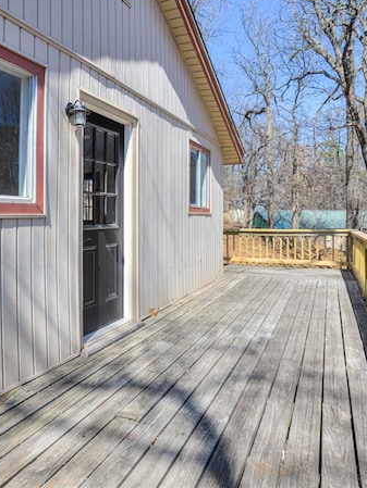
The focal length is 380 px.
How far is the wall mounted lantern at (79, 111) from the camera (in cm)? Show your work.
Endpoints: (77, 99), (77, 126)
Real span: about 21.2 cm
Span in pixels = 126 - 99 = 27 px
Depth = focal length * real span / span in pixels = 380 * 21.2 / 27 = 298.4 cm
